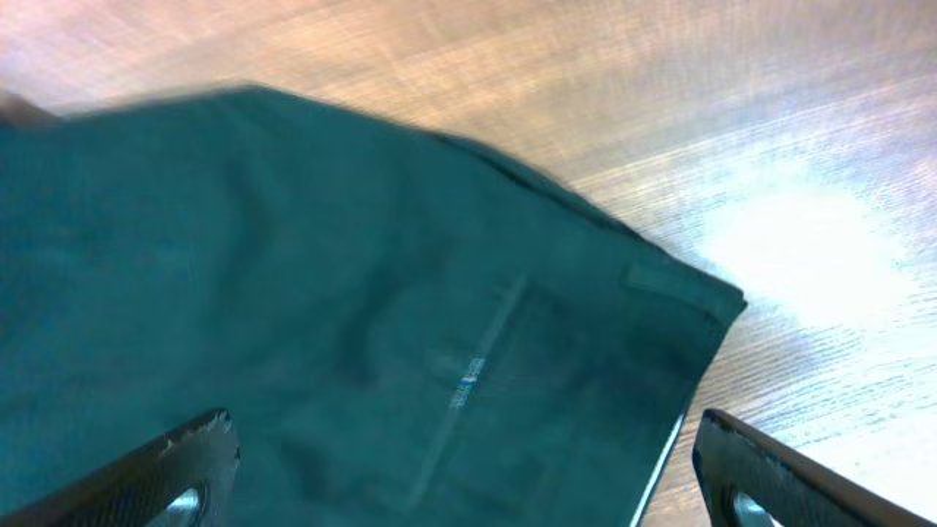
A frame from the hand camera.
[request] For this frame, decide whether the end effector is aligned with the fabric located at (295, 262) to within 5 cm.
[reply] Nope
[request] Give the along-axis distance from the fingertip plane to the fabric located at (295, 262). Reply in plain English.
[reply] 14.6 cm or so.
